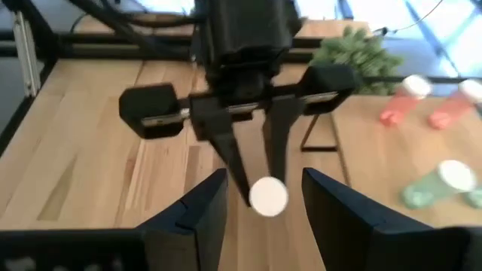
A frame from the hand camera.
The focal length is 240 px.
1. Suppose the white cap at (456, 173) and a cup placed at the exact middle of the image trade positions. Which way does the cup travel, right or left? Answer in JSON.
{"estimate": "right"}
2. In the camera's view, which way, left or right, should the white cap at (456, 173) be pushed to move it toward the gripper? Answer in JSON.
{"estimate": "left"}
